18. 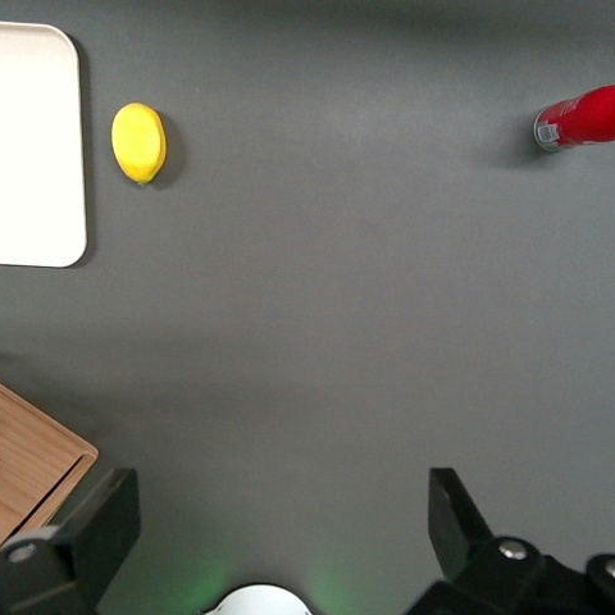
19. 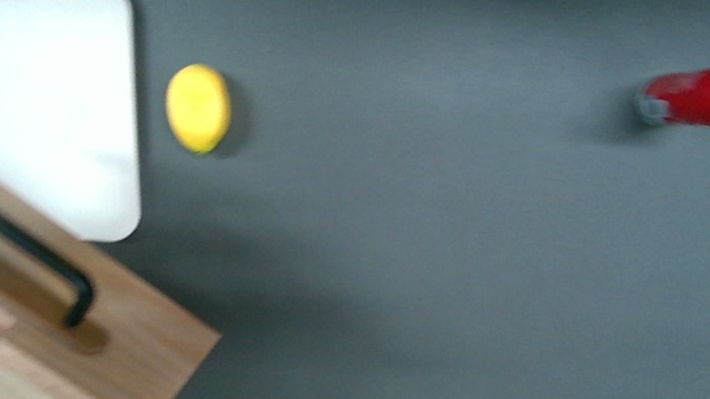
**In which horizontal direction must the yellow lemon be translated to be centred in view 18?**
right

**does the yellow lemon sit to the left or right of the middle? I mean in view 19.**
left

